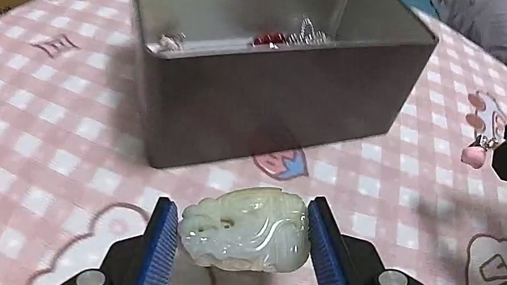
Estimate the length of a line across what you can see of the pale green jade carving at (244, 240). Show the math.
Actual size ≈ 2.7 cm
Edges: (244, 188), (244, 271)
Apparent size = 271 − 188 = 83 px
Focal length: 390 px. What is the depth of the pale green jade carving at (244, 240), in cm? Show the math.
Distance from the camera = focal length × actual size / apparent size = 390 × 2.7 / 83 = 12.7 cm
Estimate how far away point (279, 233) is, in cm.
11.7
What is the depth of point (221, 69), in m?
0.137
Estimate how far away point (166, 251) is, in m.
0.103
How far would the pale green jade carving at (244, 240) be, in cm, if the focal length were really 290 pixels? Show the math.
Distance from the camera = focal length × actual size / apparent size = 290 × 2.7 / 83 = 9.4 cm
